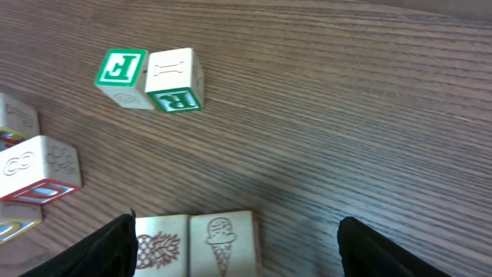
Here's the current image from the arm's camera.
> In the left-right direction, how far is the pineapple cube near (x=161, y=248) from the fingers? Answer in a sentence.
The lateral offset of the pineapple cube near (x=161, y=248) from the gripper fingertips is 3.9 centimeters left.
> Which direction and how far sideways to align the fingertips with the ice-cream cube near (x=224, y=239)? Answer in a sentence.
Measured left/right from the fingertips, the ice-cream cube near (x=224, y=239) sits 0.9 centimeters left.
> How far is it, along the gripper's heading, from the fingertips to the pineapple cube near (x=161, y=248)? Answer in a sentence.
Measured along the approach axis, the fingertips are short of the pineapple cube near (x=161, y=248) by 1.3 centimeters.
> If we only count the gripper's forward direction, how far is the ice-cream cube near (x=224, y=239) from the fingertips? Answer in a sentence.
The forward distance from the fingertips along the tool axis to the ice-cream cube near (x=224, y=239) is 1.3 centimeters.
